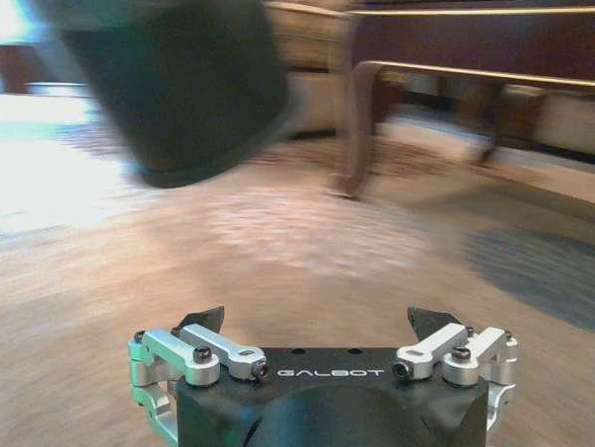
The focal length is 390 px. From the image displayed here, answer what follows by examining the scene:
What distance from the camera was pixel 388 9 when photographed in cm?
75.4

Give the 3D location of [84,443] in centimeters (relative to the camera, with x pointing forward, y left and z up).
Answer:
(35.2, 19.6, -20.3)

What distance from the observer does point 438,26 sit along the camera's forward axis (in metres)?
0.679

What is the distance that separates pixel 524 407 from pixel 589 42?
0.474 meters

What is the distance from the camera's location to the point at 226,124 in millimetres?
354

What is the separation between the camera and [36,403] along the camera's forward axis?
1.284 feet

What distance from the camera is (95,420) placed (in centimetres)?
37.5

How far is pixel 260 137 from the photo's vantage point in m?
0.380

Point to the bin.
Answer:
[175, 85]

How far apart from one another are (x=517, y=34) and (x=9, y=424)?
31.66 inches

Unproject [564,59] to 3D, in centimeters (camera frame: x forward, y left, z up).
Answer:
(53.7, -37.5, 23.0)

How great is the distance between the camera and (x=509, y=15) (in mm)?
584

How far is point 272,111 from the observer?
0.375 metres
